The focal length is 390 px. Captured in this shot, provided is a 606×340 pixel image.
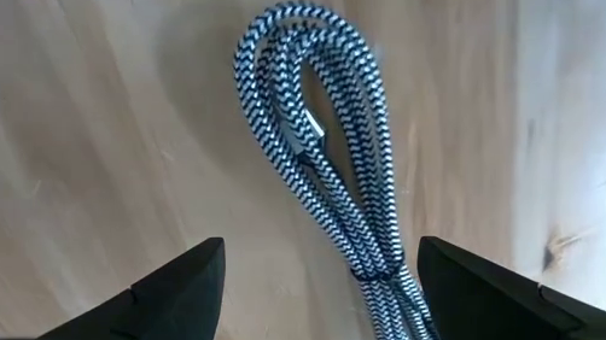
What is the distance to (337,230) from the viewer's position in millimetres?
123

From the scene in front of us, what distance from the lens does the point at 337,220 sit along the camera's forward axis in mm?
124

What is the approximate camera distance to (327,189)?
0.386 feet

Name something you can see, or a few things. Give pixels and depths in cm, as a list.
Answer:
- wooden table [41, 124]: 11.0 cm

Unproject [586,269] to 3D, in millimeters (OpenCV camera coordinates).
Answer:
(117, 41, 161)

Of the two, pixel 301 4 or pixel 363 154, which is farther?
pixel 363 154

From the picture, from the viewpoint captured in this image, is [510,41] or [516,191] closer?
[510,41]

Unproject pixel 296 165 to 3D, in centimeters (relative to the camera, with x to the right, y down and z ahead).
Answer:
(-0.2, -0.1, 11.3)

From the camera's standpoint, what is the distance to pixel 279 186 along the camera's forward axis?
0.427ft

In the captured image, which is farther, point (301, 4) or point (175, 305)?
point (301, 4)

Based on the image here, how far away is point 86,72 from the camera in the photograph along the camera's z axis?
0.107 meters

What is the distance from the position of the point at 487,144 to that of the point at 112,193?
125 mm

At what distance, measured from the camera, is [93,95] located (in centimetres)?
10.9

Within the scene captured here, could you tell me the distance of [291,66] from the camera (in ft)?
0.326

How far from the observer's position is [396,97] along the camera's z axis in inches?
4.87

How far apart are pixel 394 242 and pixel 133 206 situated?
8.6cm

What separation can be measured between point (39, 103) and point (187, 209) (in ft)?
0.173

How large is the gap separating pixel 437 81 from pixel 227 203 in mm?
78
